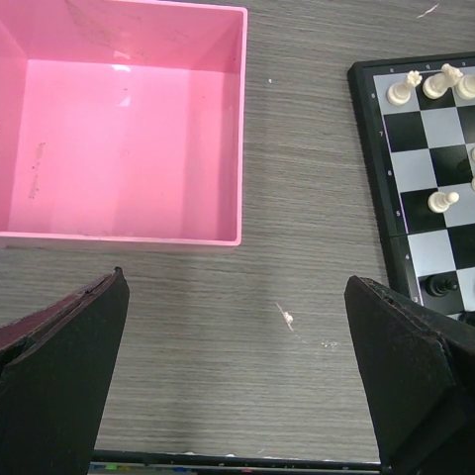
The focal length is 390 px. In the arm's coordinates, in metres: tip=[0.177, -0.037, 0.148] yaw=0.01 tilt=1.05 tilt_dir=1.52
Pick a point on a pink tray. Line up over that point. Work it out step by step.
Pink tray: pixel (91, 133)
Spot straight below the gripper: (222, 296)
Error right in the image ≈ -0.099 m
Error up in the image ≈ 0.120 m
Image right, in the arm's axes = (cos(yaw), sin(yaw)) = (cos(0.01), sin(0.01)) = (1.000, 0.010)
Image up, in the arm's axes = (-sin(yaw), cos(yaw)) = (-0.010, 1.000)
Move = error right * image right + error up * image up = -0.099 * (1.000, 0.010) + 0.120 * (-0.010, 1.000) = (-0.100, 0.119) m
Goal = tip + move = (0.177, -0.037) + (-0.100, 0.119) = (0.077, 0.082) m
Length of the move = sqrt((-0.100)^2 + 0.119^2) = 0.155 m
Already lined up (within 0.02 m)? 0.155 >= 0.02, so no
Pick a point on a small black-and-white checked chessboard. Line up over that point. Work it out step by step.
Small black-and-white checked chessboard: pixel (419, 142)
Spot straight below the gripper: (222, 296)
Error right in the image ≈ 0.150 m
Error up in the image ≈ 0.116 m
Image right, in the arm's axes = (cos(yaw), sin(yaw)) = (cos(0.01), sin(0.01)) = (1.000, 0.010)
Image up, in the arm's axes = (-sin(yaw), cos(yaw)) = (-0.010, 1.000)
Move = error right * image right + error up * image up = 0.150 * (1.000, 0.010) + 0.116 * (-0.010, 1.000) = (0.149, 0.118) m
Goal = tip + move = (0.177, -0.037) + (0.149, 0.118) = (0.326, 0.081) m
Length of the move = sqrt(0.149^2 + 0.118^2) = 0.190 m
Already lined up (within 0.02 m)? 0.190 >= 0.02, so no
